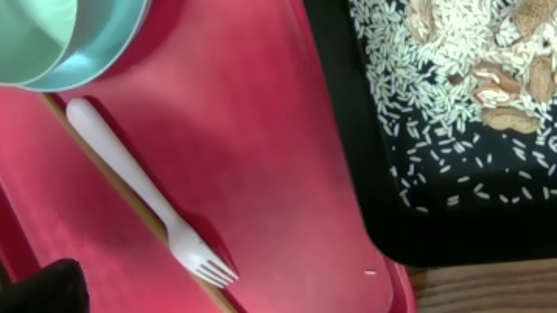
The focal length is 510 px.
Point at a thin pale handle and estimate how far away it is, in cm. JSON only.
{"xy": [86, 119], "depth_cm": 32.3}
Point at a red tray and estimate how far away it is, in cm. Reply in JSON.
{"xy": [210, 95], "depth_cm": 29.9}
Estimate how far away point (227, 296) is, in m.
0.338
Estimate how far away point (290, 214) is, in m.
0.306
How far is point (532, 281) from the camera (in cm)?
27.4
